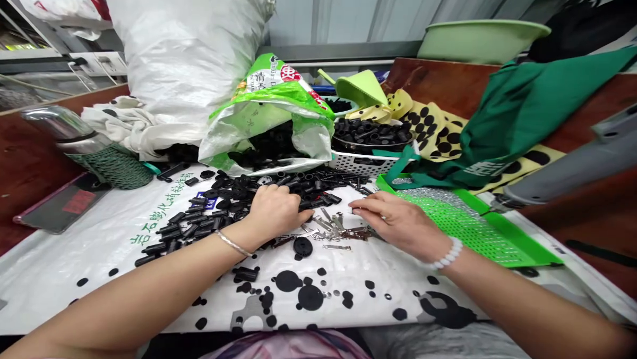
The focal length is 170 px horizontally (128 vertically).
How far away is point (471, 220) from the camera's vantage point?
1.217 ft

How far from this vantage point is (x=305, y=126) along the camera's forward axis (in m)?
0.333

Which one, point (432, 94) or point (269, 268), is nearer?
point (269, 268)

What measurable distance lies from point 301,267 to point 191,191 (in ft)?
1.095

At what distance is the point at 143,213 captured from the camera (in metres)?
0.287

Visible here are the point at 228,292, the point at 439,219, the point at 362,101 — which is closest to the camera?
the point at 228,292

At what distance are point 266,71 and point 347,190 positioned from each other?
404 mm

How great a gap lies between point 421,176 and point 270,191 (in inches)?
13.91

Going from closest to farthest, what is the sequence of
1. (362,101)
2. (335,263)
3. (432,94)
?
(335,263)
(432,94)
(362,101)

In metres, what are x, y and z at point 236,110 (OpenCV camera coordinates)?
(-0.128, -0.144, 0.240)

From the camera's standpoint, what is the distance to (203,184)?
37.6 centimetres

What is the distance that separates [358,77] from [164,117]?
56.1cm

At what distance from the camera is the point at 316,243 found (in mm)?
291

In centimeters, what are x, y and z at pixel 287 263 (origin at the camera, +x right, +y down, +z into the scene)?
(-5.0, 17.7, 25.7)

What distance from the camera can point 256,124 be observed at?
0.315m

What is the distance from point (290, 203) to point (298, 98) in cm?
23.1

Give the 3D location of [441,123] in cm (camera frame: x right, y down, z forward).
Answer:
(27.4, -17.0, 44.1)

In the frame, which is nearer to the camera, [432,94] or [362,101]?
[432,94]

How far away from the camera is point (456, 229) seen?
1.138 ft

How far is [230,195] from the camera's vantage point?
348 millimetres

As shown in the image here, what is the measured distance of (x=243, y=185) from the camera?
36.8cm

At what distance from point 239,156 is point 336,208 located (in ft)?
0.953

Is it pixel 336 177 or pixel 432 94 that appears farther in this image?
pixel 432 94
